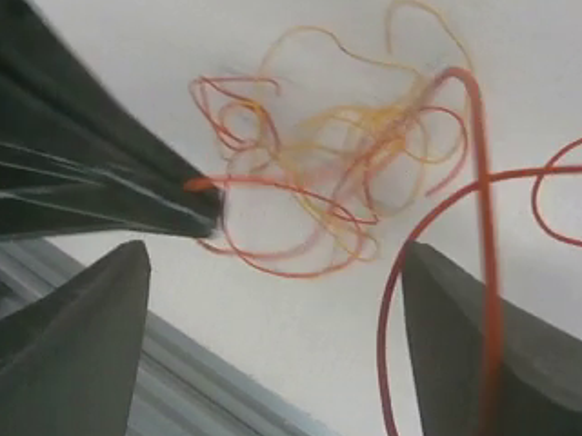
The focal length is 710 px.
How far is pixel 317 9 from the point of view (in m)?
0.453

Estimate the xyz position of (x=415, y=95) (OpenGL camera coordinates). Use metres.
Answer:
(0.075, 0.074, -0.425)

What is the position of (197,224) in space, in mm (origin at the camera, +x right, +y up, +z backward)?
(-28, -2, -213)

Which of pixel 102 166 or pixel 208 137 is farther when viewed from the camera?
pixel 208 137

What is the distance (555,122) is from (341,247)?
0.474 feet

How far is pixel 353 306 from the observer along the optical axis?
1.434 ft

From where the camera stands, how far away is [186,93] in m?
0.493

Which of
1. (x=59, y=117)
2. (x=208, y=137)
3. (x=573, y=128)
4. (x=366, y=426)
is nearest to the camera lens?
(x=59, y=117)

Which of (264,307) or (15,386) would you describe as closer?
(15,386)

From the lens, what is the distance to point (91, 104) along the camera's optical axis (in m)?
0.191

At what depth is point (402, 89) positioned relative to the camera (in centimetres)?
42.8

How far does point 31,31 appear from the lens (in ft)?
0.593

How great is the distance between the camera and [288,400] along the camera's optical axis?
1.491ft

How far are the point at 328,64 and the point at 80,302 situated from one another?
14.37 inches

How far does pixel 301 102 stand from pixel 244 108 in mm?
42

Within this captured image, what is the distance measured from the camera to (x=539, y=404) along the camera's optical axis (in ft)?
0.236

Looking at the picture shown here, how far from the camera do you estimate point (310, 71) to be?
454 mm

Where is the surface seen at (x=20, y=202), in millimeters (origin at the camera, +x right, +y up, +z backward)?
(-81, 5, -210)

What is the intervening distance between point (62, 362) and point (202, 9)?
1.425ft

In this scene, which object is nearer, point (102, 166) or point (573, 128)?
point (102, 166)

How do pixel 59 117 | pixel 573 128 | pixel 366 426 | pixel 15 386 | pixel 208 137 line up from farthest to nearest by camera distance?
pixel 208 137
pixel 366 426
pixel 573 128
pixel 59 117
pixel 15 386

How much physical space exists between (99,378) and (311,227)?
345 millimetres

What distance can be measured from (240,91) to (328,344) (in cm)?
17.6
